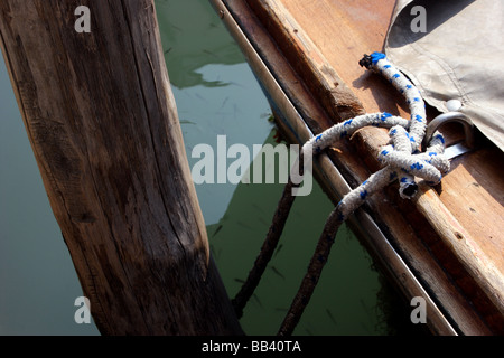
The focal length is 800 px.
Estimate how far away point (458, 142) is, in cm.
90.7
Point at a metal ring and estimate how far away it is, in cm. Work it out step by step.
Location: (447, 120)
Opposite edges: (426, 130), (473, 125)
Apparent size = √((473 − 426)² + (130 − 125)²) = 47 px
Actual size ≈ 5.1 cm
Depth = focal length × actual size / apparent size = 800 × 5.1 / 47 = 86.8 cm
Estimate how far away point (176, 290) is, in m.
0.896
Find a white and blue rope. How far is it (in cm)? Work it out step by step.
Location: (398, 147)
Opposite edges: (382, 187), (384, 55)
Apparent size = √((384 − 382)² + (187 − 55)²) = 132 px
Actual size ≈ 13.8 cm
Depth = focal length × actual size / apparent size = 800 × 13.8 / 132 = 83.6 cm
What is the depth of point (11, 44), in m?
0.733
